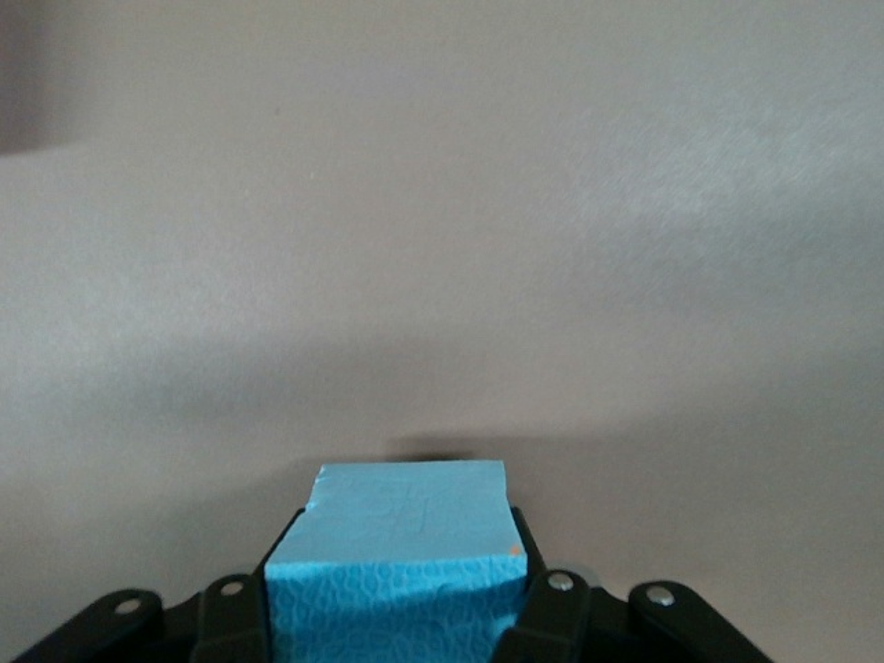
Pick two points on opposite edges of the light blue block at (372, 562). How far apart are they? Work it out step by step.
True size ≈ 5.6 cm
Edges: (268, 562), (525, 562)
Size in the image = 525 − 268 = 257 px
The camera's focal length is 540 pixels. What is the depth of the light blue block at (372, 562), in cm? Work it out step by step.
Distance = focal length × true size / size in the image = 540 × 5.6 / 257 = 11.8 cm
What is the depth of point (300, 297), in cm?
19.6
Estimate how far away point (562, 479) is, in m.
0.197
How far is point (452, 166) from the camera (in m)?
0.190
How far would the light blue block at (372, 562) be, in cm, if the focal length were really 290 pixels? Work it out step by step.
Distance = focal length × true size / size in the image = 290 × 5.6 / 257 = 6.3 cm
